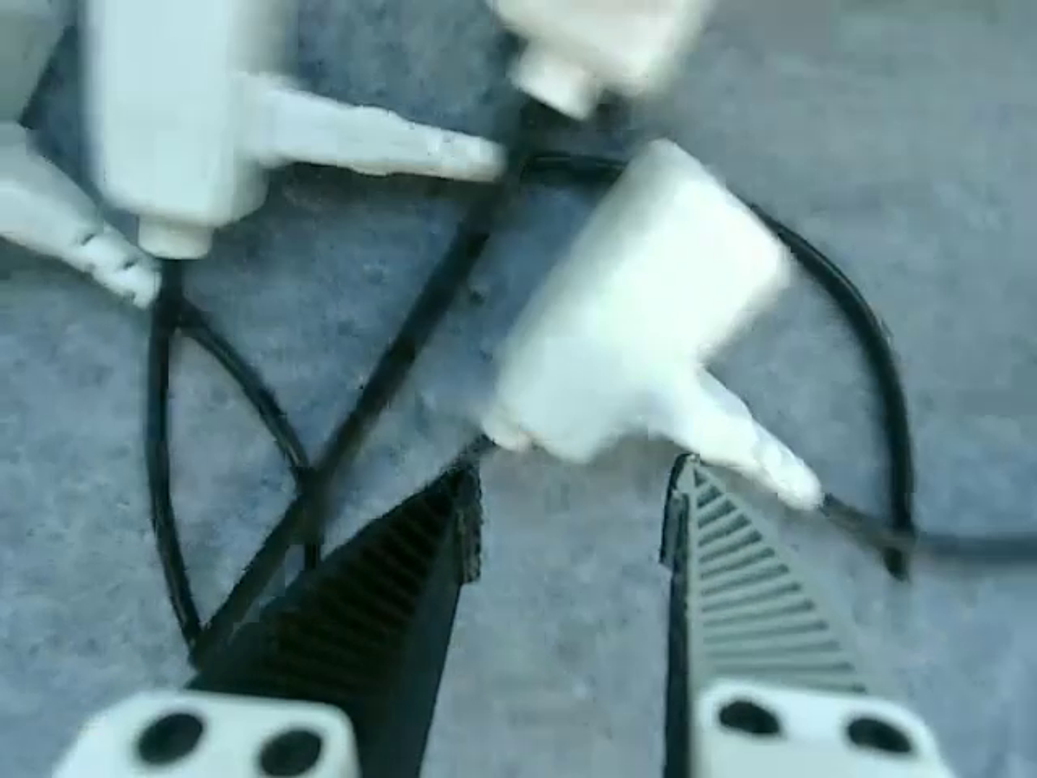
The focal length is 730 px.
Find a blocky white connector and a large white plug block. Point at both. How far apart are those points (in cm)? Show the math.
Blocky white connector: pixel (49, 214), depth ≈ 12.7 cm
Large white plug block: pixel (196, 112), depth ≈ 11.1 cm
Difference across the image ≈ 3.5 cm
Depth difference = 12.7 − 11.1 = 1.6 cm
Straight-line distance = √(difference across the image² + depth difference²) = √(3.5² + 1.6²) = 3.8 cm
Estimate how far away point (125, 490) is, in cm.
15.8
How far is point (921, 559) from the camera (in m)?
0.155
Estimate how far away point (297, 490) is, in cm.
15.6
